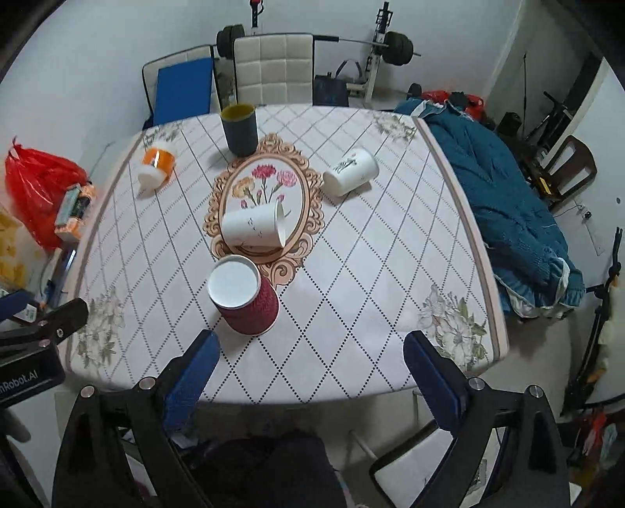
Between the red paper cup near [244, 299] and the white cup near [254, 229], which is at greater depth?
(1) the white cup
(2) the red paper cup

(1) the white cup

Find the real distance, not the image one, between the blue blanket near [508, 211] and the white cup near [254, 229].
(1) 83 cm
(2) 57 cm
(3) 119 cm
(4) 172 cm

(3) 119 cm

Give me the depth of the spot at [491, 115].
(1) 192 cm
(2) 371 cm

(1) 192 cm

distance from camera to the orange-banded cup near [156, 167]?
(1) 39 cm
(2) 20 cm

(1) 39 cm

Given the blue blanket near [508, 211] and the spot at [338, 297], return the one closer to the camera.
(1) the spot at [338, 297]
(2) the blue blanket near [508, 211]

(1) the spot at [338, 297]

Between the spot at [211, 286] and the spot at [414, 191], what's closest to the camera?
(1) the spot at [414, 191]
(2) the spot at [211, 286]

(2) the spot at [211, 286]

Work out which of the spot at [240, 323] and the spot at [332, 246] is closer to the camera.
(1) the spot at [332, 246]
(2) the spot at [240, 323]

(2) the spot at [240, 323]

